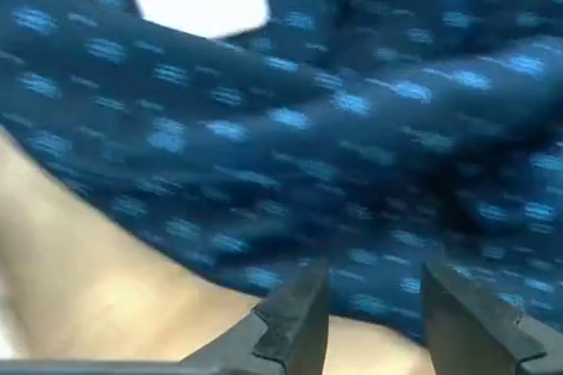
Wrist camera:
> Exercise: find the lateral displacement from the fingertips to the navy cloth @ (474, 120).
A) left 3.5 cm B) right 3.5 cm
B) right 3.5 cm
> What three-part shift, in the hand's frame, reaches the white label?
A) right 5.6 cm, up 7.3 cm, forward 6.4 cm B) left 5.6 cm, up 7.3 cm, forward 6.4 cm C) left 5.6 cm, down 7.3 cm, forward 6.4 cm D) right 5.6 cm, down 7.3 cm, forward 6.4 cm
B) left 5.6 cm, up 7.3 cm, forward 6.4 cm
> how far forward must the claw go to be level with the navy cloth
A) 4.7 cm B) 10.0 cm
A) 4.7 cm
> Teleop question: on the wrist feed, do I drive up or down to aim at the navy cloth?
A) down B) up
B) up
